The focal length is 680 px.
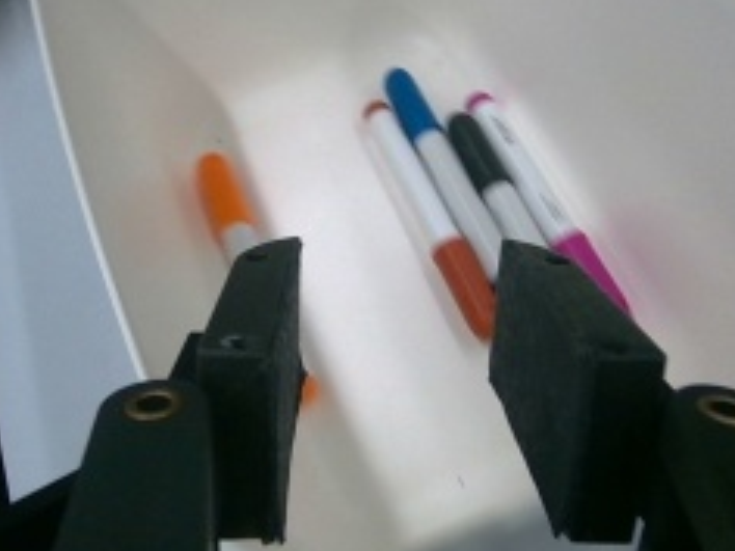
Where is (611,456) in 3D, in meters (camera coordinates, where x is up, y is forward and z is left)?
(-0.020, 0.077, -0.027)

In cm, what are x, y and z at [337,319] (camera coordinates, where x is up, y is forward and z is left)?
(-1.9, 30.5, 1.4)

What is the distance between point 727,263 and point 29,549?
0.767 feet

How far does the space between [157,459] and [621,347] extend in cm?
4.9

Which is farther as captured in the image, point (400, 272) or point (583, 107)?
point (400, 272)

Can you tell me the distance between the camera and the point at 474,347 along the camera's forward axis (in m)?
0.29

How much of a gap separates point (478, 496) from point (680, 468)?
0.712ft

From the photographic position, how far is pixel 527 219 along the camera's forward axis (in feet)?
0.98

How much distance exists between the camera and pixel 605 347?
0.07m

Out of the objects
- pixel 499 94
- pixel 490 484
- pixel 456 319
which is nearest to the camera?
pixel 490 484

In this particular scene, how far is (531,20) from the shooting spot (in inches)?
11.55

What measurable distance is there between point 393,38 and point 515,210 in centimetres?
12.2

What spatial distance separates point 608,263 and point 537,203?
0.130ft

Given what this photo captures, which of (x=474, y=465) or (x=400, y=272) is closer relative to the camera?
(x=474, y=465)

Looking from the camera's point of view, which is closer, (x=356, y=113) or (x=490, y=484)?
(x=490, y=484)

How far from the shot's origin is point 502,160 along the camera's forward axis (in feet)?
1.03

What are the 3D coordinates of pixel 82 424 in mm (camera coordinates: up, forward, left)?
(-67, 299, 127)

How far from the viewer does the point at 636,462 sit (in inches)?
3.04

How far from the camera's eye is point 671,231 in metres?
0.26

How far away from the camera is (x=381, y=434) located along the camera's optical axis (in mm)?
284

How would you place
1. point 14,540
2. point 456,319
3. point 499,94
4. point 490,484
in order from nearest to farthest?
point 14,540 → point 490,484 → point 456,319 → point 499,94

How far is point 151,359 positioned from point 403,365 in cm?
15.3

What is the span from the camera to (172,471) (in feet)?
0.20
